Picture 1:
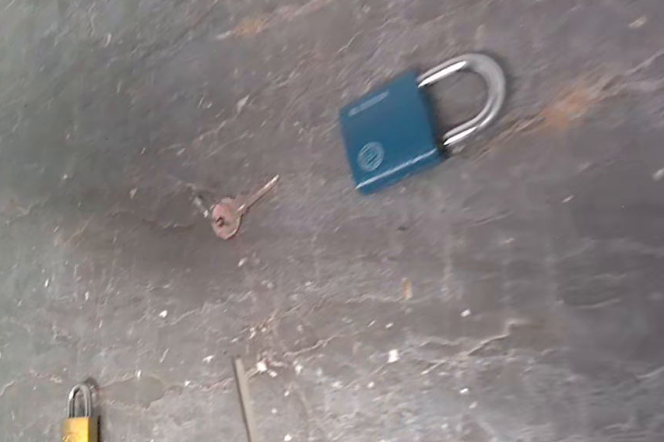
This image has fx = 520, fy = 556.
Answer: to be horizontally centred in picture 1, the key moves right.
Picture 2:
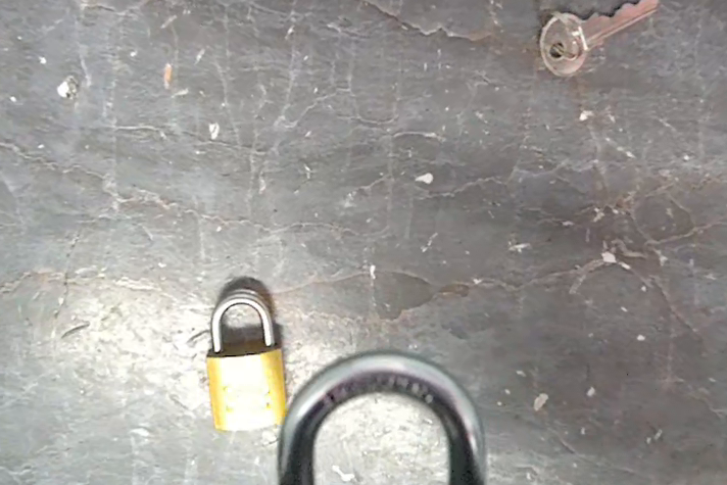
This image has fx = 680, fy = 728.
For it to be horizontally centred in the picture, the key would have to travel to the left.
